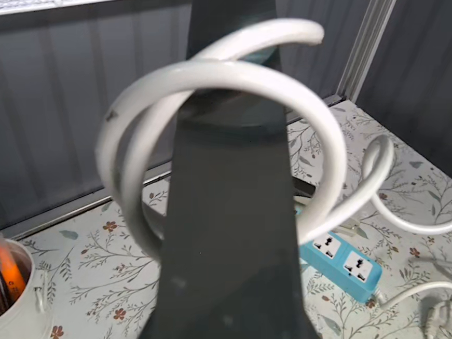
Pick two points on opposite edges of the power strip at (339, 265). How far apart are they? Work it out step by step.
Physical size ≈ 5.7 cm
Edge pixels: (330, 279), (354, 247)
Size in pixels = √((354 - 330)² + (279 - 247)²) = 40 px
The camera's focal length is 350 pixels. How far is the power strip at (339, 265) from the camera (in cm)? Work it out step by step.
Depth = focal length · physical size / size in pixels = 350 · 5.7 / 40 = 49.9 cm
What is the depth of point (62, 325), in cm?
42.5
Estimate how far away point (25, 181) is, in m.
0.504
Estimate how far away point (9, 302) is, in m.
0.376
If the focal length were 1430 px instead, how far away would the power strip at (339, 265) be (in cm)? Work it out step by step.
Depth = focal length · physical size / size in pixels = 1430 · 5.7 / 40 = 203.8 cm
